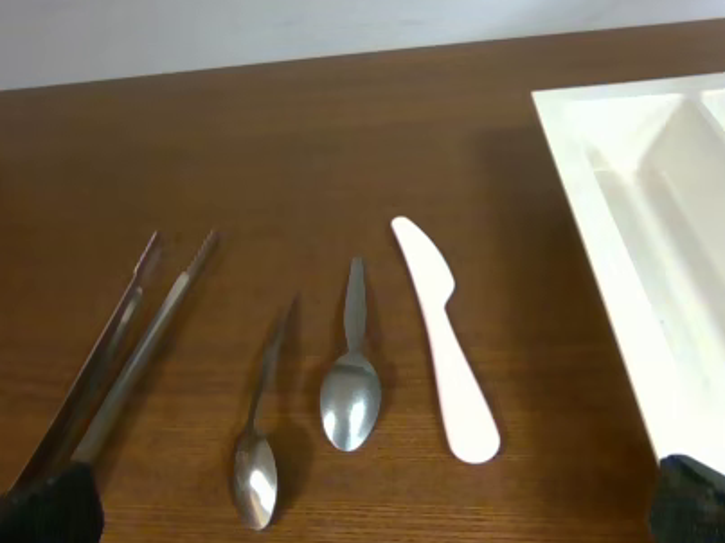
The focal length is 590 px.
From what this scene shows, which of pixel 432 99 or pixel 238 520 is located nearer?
pixel 238 520

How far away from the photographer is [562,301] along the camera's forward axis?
0.308m

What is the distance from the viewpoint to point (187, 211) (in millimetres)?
424

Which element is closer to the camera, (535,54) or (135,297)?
(135,297)

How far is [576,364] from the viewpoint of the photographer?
27.7 cm

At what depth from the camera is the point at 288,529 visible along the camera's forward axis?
23.8 cm

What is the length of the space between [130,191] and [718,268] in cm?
40.4

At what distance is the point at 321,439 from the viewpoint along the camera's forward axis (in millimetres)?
268

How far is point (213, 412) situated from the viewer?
0.947 feet

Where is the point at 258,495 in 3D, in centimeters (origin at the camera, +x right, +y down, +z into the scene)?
(-4.3, 9.4, 24.3)

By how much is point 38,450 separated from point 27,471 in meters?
0.012

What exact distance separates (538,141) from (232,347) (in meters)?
0.265

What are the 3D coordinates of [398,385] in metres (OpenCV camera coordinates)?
(0.018, 0.056, 0.284)

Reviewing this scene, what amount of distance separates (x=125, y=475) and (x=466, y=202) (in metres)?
0.255

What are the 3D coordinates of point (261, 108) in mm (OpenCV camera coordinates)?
(-90, -146, 532)

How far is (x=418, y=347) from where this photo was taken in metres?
0.299

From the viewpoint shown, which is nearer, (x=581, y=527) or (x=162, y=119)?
(x=581, y=527)

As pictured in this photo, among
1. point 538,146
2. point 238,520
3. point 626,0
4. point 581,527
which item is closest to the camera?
point 581,527

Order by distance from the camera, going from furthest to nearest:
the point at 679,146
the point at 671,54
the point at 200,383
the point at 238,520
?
the point at 671,54
the point at 679,146
the point at 200,383
the point at 238,520

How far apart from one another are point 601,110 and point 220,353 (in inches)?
10.74

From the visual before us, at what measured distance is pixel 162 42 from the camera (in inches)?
23.97

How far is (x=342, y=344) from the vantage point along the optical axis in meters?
0.309

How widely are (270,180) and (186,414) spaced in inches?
8.04
